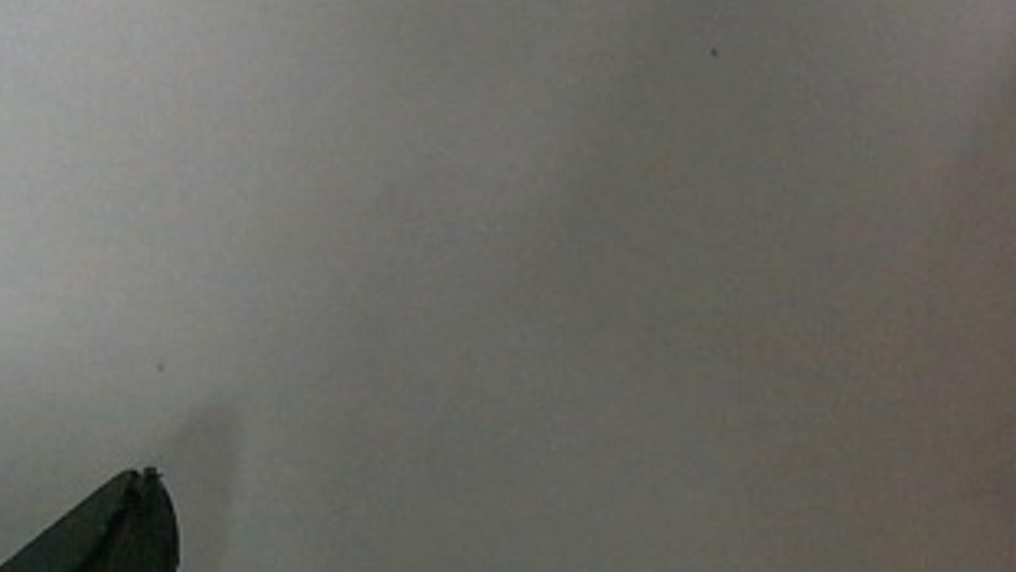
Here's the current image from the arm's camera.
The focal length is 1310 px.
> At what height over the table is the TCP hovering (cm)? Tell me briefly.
I'd estimate 1.8 cm.
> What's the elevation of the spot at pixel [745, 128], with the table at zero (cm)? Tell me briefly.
Its height is 0.0 cm.
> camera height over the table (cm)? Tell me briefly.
The camera is at 11.9 cm.
